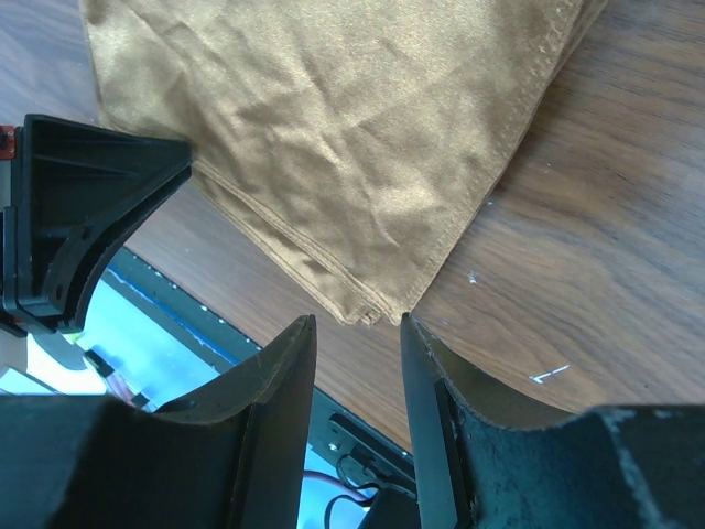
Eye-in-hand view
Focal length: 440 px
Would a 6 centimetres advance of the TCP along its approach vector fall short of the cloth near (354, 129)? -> Yep.
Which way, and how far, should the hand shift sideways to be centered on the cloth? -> Left by 0.2 centimetres.
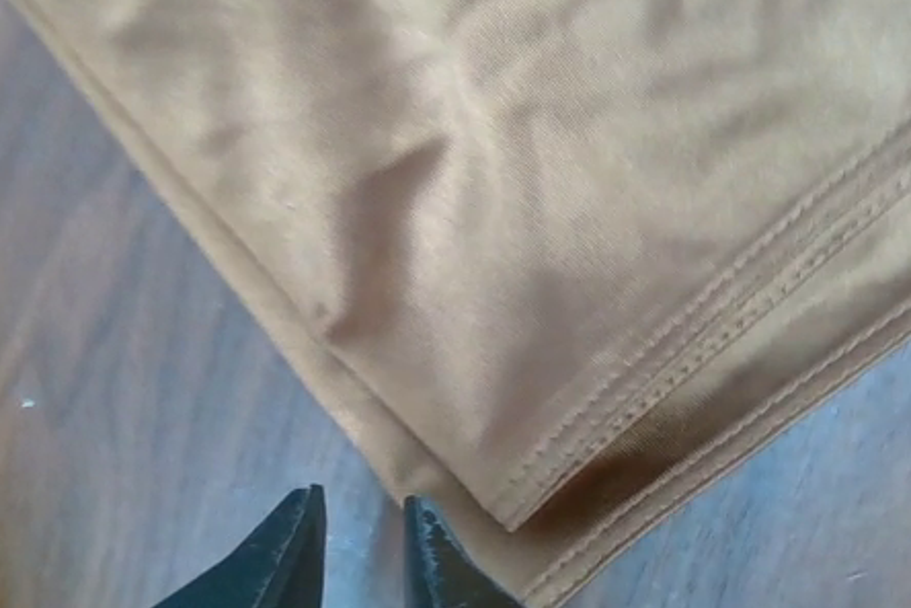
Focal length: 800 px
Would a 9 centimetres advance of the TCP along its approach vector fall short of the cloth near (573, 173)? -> Nope.
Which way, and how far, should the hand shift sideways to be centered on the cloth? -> Right by 4.5 centimetres.
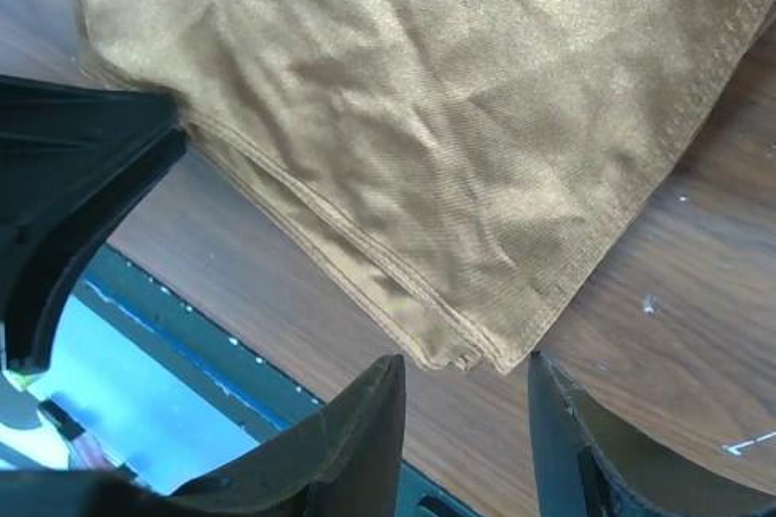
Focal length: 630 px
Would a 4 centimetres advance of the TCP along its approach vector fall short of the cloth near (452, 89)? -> Yep.
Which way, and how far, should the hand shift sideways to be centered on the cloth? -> Left by 0.5 centimetres.
